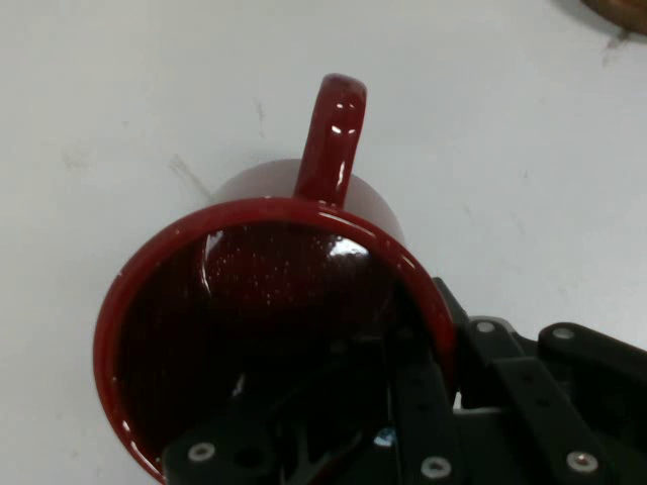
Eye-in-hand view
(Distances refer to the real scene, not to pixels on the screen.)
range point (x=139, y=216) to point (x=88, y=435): 107 millimeters
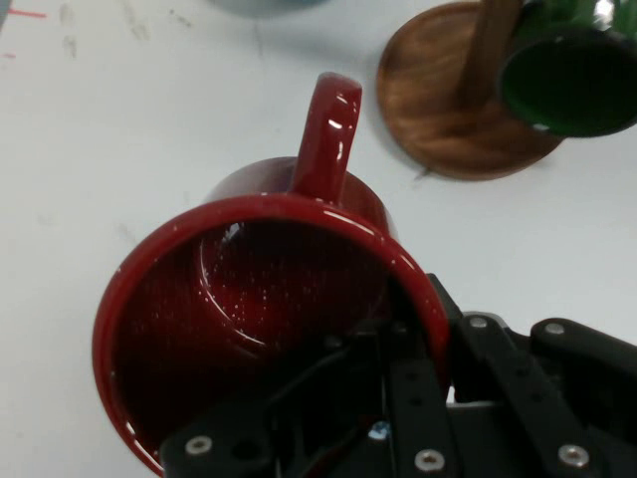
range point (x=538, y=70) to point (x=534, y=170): 98 millimeters
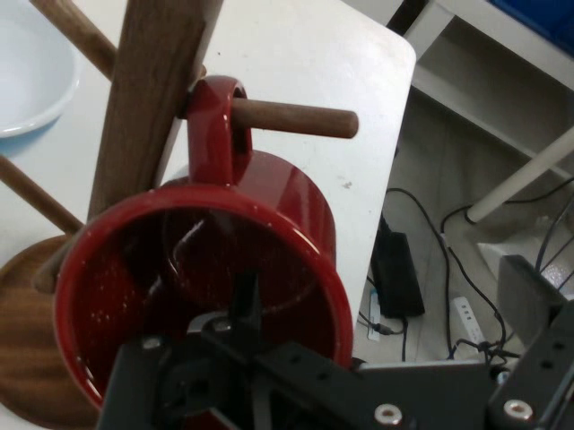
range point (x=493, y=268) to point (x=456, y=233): 125 millimeters
